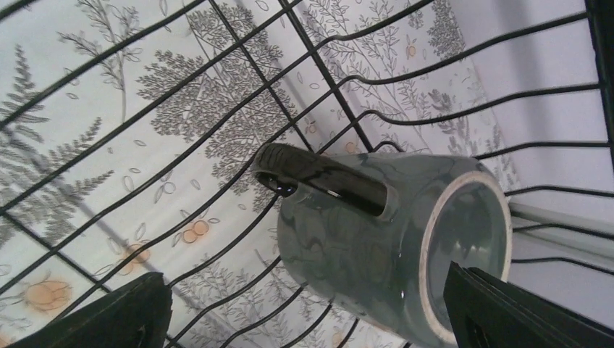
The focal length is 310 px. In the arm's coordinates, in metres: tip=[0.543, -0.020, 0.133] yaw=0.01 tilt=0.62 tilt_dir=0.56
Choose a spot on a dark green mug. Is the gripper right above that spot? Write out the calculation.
Dark green mug: pixel (389, 214)
Spot straight below the gripper: (220, 209)
Error right in the image ≈ 0.036 m
Error up in the image ≈ 0.017 m
Image right, in the arm's axes = (cos(yaw), sin(yaw)) = (cos(0.01), sin(0.01)) = (1.000, 0.010)
Image up, in the arm's axes = (-sin(yaw), cos(yaw)) = (-0.010, 1.000)
Move = error right × image right + error up × image up = 0.036 × (1.000, 0.010) + 0.017 × (-0.010, 1.000) = (0.036, 0.017) m
Goal = tip + move = (0.543, -0.020) + (0.036, 0.017) = (0.579, -0.003) m
Length of the move = √(0.036² + 0.017²) = 0.040 m
Lined up (within 0.02 m)? 0.040 ≥ 0.02, so no
